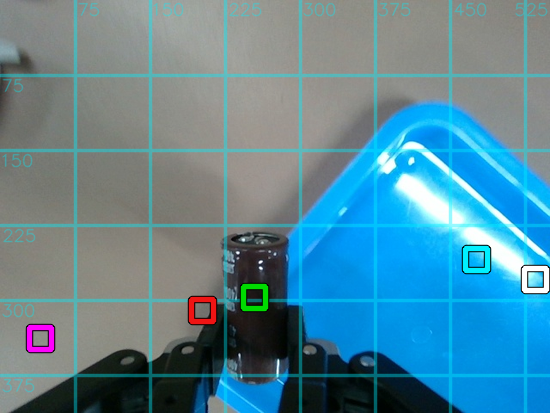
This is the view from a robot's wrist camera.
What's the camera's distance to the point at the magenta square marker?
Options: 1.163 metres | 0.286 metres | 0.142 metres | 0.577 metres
0.286 metres
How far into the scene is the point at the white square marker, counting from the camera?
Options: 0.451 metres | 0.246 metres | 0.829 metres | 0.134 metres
0.246 metres
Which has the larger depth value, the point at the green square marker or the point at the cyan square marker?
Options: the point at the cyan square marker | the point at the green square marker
the point at the cyan square marker
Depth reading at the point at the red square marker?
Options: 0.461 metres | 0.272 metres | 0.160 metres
0.272 metres
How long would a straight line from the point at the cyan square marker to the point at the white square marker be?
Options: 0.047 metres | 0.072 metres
0.047 metres
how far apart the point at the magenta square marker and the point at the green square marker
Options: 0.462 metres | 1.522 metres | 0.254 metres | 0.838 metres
0.254 metres
